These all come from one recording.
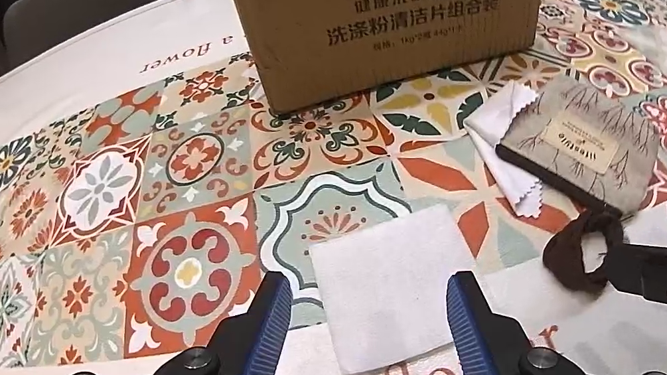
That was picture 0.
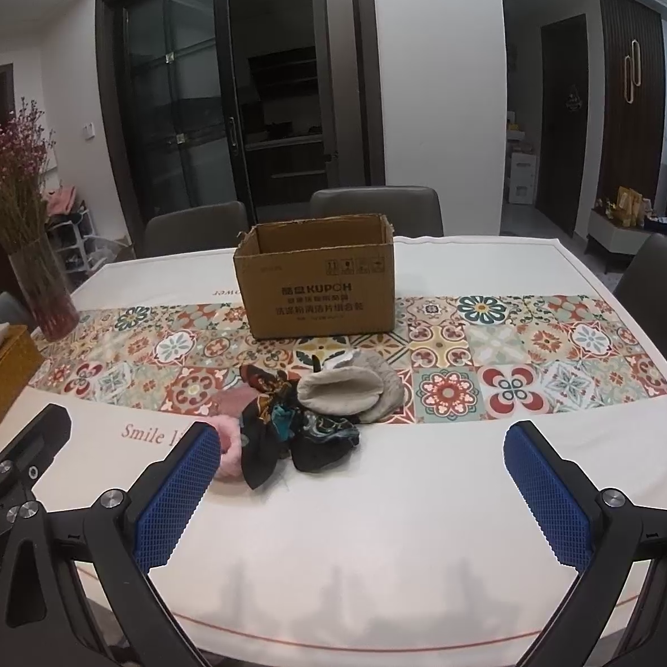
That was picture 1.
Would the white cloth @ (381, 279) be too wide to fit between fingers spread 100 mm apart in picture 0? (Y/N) N.
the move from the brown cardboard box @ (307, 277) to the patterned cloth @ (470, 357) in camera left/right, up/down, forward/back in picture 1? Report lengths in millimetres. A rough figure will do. 237 mm to the right, 117 mm down and 6 mm forward.
